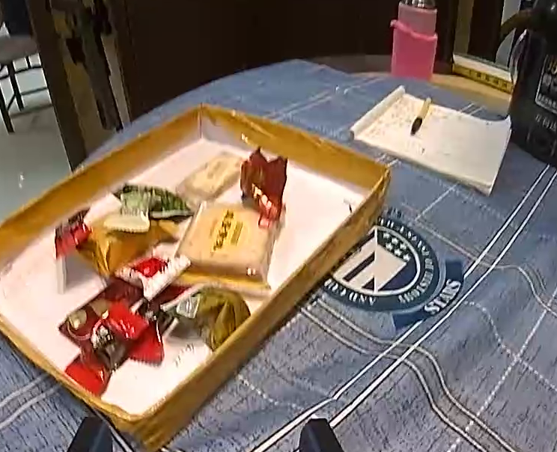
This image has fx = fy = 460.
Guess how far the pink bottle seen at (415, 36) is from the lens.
Approx. 73.4 centimeters
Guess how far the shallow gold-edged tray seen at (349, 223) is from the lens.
Approx. 34.9 centimeters
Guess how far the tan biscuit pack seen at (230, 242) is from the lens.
Approx. 35.0 centimeters
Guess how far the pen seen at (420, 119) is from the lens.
Approx. 57.4 centimeters
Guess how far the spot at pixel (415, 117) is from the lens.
Approx. 59.1 centimeters
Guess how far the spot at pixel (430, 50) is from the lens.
Approx. 75.2 centimeters
